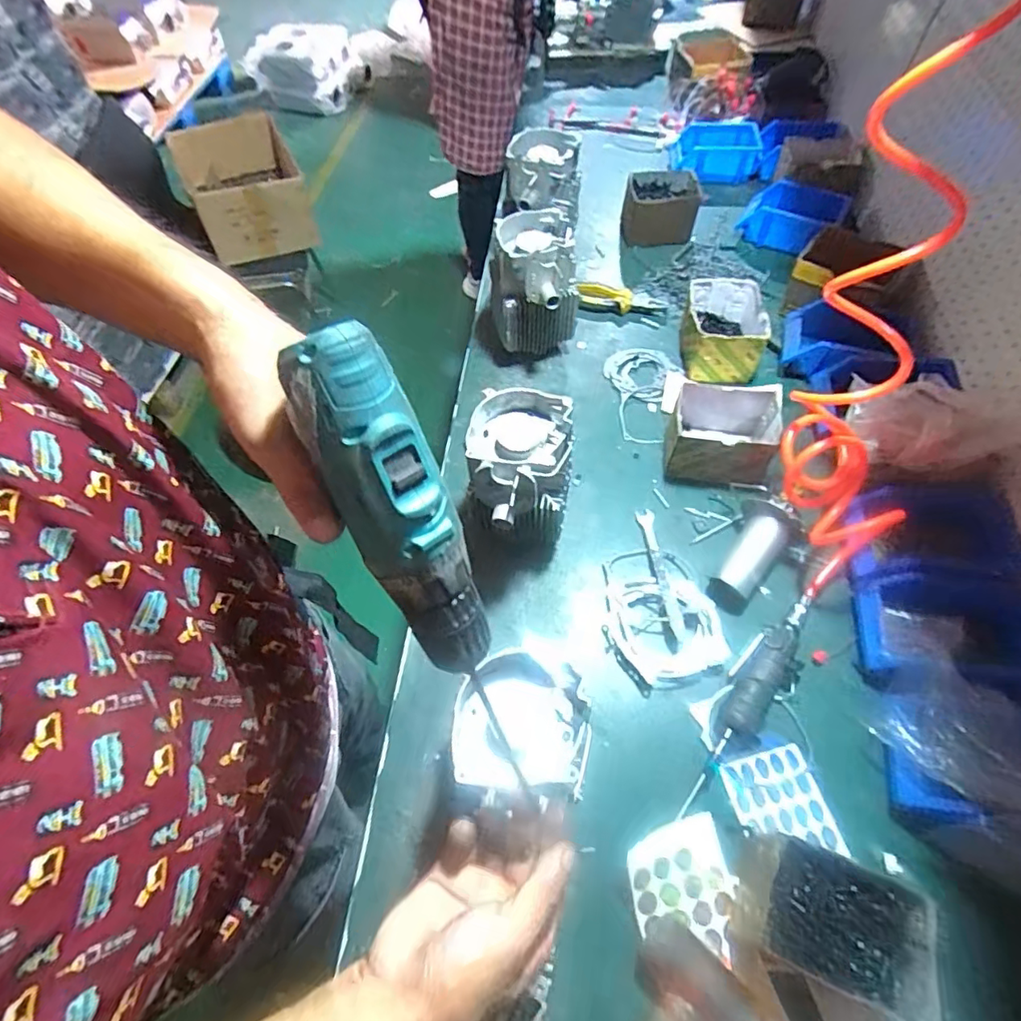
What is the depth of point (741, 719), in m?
0.62
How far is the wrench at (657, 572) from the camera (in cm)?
73.6
